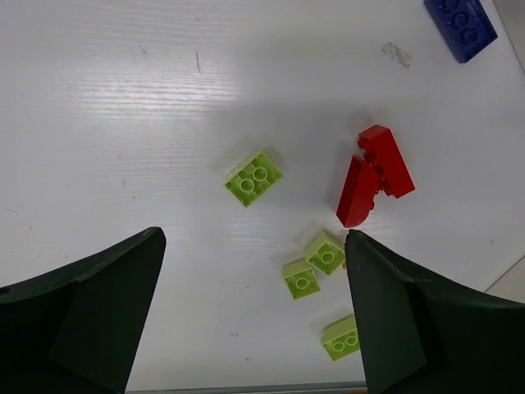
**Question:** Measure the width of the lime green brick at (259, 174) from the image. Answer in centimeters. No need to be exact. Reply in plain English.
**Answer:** Approximately 3 centimetres.

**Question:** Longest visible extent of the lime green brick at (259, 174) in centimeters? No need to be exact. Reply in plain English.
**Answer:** Somewhere around 5 centimetres.

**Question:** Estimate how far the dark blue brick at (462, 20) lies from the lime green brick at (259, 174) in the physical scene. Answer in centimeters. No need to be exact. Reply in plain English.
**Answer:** I get 21 centimetres.

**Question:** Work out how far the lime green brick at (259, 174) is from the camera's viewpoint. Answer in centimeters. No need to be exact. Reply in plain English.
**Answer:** I'd say 29 centimetres.

